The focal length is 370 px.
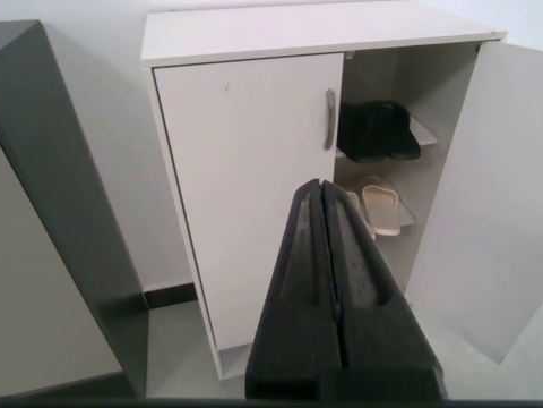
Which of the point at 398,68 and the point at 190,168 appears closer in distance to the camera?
the point at 190,168

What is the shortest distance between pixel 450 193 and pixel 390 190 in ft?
0.547

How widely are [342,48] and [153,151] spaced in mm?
497

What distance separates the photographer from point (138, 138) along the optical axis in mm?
814

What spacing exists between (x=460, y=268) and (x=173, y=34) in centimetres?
70.6

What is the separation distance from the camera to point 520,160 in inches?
23.80

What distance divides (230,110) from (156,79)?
0.102 m

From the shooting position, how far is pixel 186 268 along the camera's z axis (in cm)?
106.7

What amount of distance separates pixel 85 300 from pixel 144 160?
32.3 cm

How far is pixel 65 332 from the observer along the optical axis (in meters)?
0.711

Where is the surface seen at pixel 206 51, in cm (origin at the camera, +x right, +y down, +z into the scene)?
(-8.3, -19.5, 48.0)

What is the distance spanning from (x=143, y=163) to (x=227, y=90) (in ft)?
1.384

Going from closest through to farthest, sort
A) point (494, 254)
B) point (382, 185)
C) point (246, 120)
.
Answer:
point (246, 120) → point (494, 254) → point (382, 185)

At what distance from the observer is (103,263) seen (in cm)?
78.1

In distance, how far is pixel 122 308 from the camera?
2.799 ft

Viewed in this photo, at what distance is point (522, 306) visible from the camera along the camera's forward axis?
683 mm

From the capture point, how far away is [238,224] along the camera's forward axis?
64.6 centimetres

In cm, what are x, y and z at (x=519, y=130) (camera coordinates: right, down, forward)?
(41.4, -12.2, 59.2)

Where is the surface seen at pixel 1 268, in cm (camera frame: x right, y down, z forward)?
(-41.9, 10.0, 59.3)

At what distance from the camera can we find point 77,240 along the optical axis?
25.87 inches

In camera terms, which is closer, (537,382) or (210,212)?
(210,212)

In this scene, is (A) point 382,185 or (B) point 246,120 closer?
(B) point 246,120

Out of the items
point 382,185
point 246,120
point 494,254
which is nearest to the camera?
point 246,120
